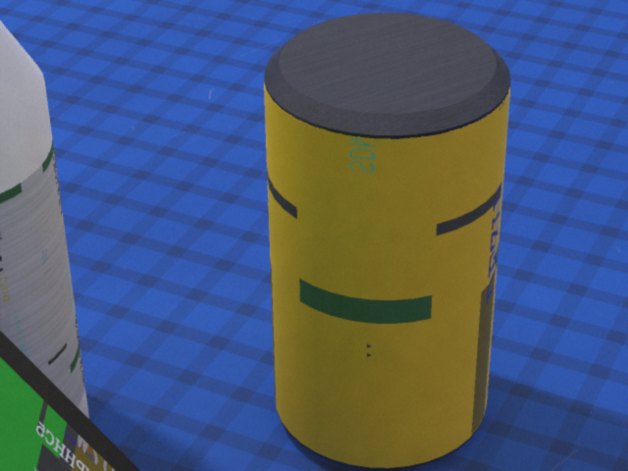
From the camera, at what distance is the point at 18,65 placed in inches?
14.52

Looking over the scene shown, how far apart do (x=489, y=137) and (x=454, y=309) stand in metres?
0.052

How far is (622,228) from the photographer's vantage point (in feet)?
1.742

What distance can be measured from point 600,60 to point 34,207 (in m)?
0.339

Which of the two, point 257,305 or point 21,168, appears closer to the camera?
point 21,168

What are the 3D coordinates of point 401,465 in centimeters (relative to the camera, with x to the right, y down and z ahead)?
(2.6, 6.8, 42.0)

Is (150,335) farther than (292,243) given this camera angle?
Yes

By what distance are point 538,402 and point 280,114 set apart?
0.140m

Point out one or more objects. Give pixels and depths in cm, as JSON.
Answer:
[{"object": "can", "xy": [384, 234], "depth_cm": 37.3}]

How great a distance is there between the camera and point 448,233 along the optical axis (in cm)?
37.8

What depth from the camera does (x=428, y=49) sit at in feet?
1.267

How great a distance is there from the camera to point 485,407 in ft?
1.441

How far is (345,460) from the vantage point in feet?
1.383

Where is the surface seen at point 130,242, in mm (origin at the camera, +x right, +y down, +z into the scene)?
(-68, 3, 527)

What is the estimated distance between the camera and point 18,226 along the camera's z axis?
376 mm

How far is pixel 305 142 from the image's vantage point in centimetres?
36.7

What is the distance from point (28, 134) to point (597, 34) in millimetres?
364
